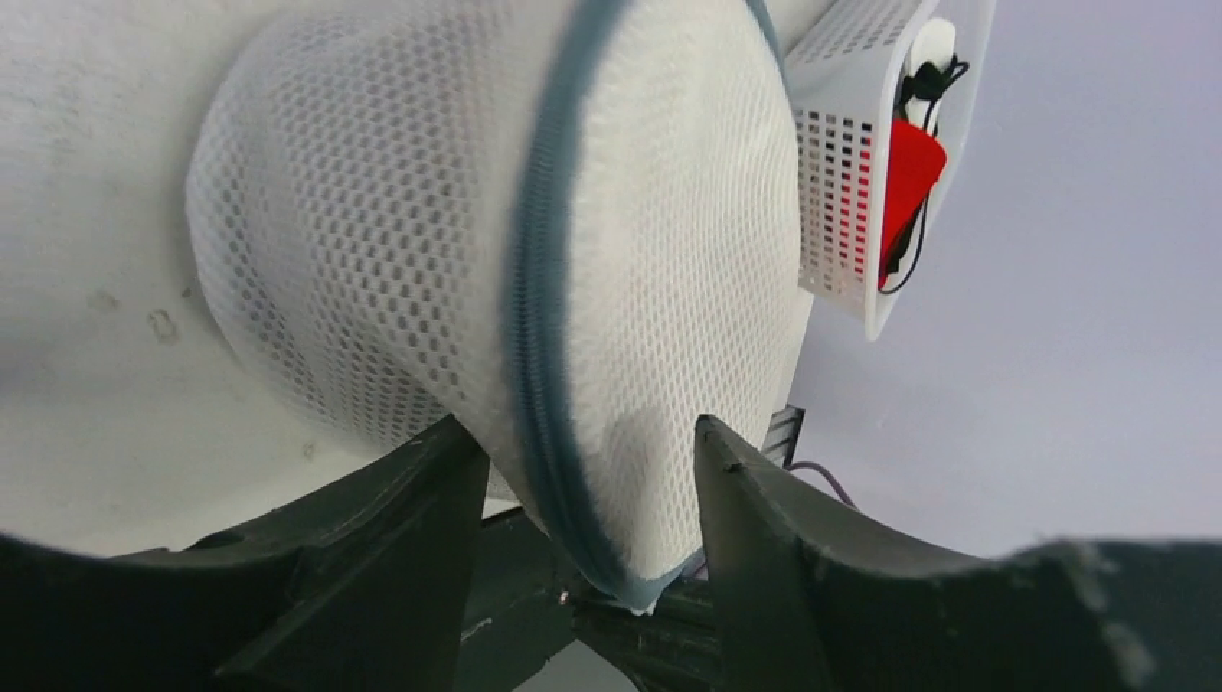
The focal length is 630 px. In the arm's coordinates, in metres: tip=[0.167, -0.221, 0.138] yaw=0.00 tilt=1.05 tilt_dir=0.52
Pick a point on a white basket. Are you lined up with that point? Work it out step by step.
White basket: pixel (846, 61)
Going straight down, the gripper lands at: (285, 311)
Gap right in the image ≈ 0.371 m
Gap up in the image ≈ 0.081 m
Image right, in the arm's axes = (cos(yaw), sin(yaw)) = (cos(0.00), sin(0.00)) = (1.000, 0.000)
Image up, in the arm's axes = (-sin(yaw), cos(yaw)) = (0.000, 1.000)
Move = gap right × image right + gap up × image up = 0.371 × (1.000, 0.000) + 0.081 × (0.000, 1.000) = (0.371, 0.081) m
Target = tip + move = (0.167, -0.221) + (0.371, 0.081) = (0.538, -0.140) m
Distance to move = √(0.371² + 0.081²) = 0.380 m
Lined up (within 0.02 m)? 0.380 ≥ 0.02, so no
